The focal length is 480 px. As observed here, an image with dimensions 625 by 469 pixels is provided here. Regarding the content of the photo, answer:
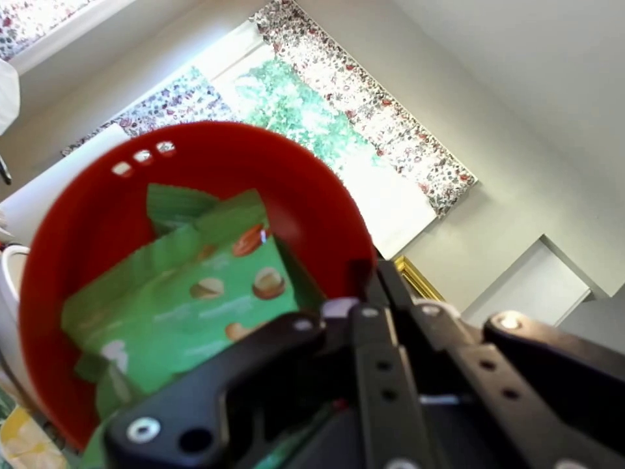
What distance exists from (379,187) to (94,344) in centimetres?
211.6

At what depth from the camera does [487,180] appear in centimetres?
222.5

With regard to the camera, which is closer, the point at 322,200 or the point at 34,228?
the point at 322,200

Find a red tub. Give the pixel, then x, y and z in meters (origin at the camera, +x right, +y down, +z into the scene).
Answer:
(234,163), at (-0.030, -0.028, 0.183)

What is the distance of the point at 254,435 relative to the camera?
0.339ft

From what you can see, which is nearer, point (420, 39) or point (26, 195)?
point (26, 195)

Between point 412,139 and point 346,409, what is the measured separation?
226.7 cm

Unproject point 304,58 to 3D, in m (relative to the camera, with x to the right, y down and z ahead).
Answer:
(-0.042, -0.863, 2.342)

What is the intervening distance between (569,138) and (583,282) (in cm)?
64.3

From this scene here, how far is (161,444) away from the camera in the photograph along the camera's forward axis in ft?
0.268

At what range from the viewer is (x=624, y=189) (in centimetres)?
213.0

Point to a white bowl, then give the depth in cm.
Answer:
[5, 312], 47.0 cm

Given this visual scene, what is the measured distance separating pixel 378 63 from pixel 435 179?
0.637 meters

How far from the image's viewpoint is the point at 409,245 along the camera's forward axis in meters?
2.132

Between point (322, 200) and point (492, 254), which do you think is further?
point (492, 254)

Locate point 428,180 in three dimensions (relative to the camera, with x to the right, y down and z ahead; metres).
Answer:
(0.527, -0.246, 2.219)

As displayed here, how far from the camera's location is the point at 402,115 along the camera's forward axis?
2288 millimetres

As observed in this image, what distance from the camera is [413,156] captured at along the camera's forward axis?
2.243 metres

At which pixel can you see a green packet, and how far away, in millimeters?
[194,292], 152 millimeters

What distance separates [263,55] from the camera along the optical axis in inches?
93.13
